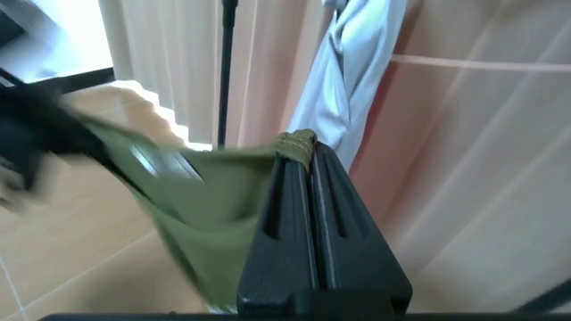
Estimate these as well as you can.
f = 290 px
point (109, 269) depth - 921 mm
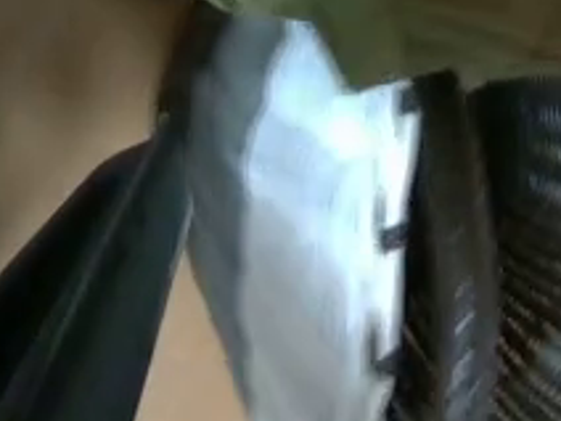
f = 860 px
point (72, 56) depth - 655 mm
